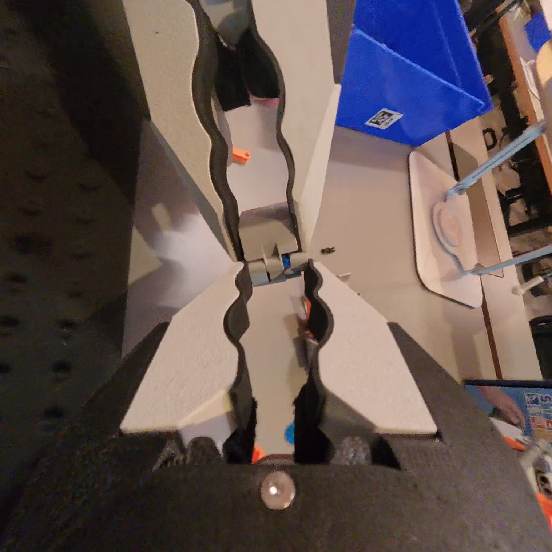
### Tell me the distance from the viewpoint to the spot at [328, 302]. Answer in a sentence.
The z-distance from the camera to the spot at [328, 302] is 10.1 centimeters.

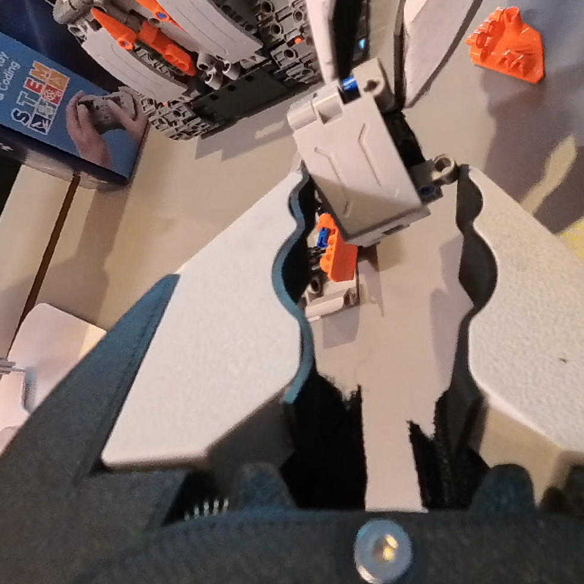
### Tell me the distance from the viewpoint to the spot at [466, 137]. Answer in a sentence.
The z-distance from the camera to the spot at [466, 137] is 19.7 centimeters.

